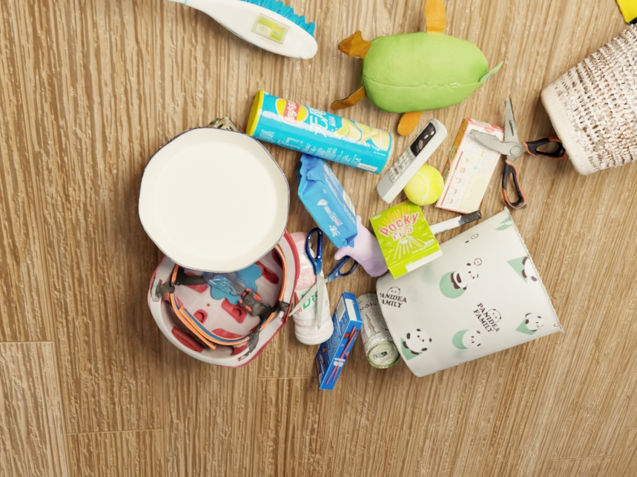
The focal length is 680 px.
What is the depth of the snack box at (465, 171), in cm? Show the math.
Endpoints: (488, 122), (452, 211)
True span ≈ 15.7 cm
Span in the image = √((488 − 452)² + (211 − 122)²) = 96 px
Depth = focal length × true span / span in the image = 680 × 15.7 / 96 = 111.2 cm
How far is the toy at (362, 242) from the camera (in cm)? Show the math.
Endpoints: (339, 248), (384, 273)
True span ≈ 8.7 cm
Span in the image = √((384 − 339)² + (273 − 248)²) = 51 px
Depth = focal length × true span / span in the image = 680 × 8.7 / 51 = 116.0 cm
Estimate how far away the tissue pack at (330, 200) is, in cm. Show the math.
Endpoints: (300, 160), (353, 241)
True span ≈ 15.0 cm
Span in the image = √((353 − 300)² + (241 − 160)²) = 97 px
Depth = focal length × true span / span in the image = 680 × 15.0 / 97 = 105.2 cm
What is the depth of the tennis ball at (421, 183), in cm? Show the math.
Endpoints: (437, 170), (412, 203)
True span ≈ 6.7 cm
Span in the image = √((437 − 412)² + (203 − 170)²) = 41 px
Depth = focal length × true span / span in the image = 680 × 6.7 / 41 = 111.1 cm
